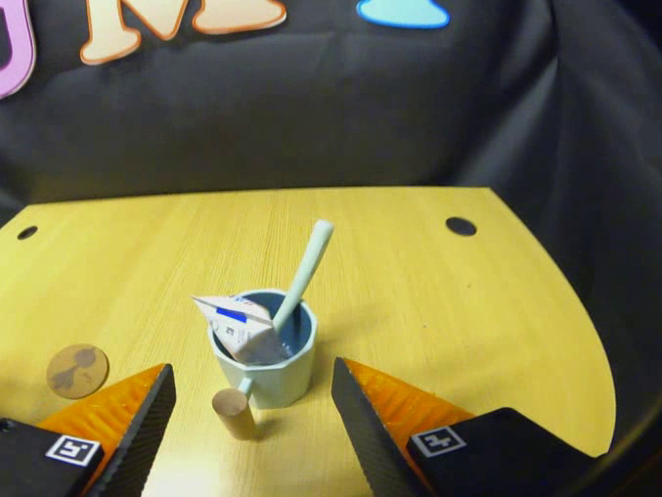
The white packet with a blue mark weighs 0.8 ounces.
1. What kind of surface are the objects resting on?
They are resting on a light yellowish wooden tabletop.
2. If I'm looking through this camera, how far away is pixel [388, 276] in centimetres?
about 40.0 cm
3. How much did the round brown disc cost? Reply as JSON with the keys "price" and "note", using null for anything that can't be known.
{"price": null, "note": "The price can't be told from the photo."}
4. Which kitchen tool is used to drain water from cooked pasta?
A colander
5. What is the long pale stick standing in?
The long pale stick is standing in a pale blue cup.
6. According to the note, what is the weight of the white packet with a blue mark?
0.8 ounces
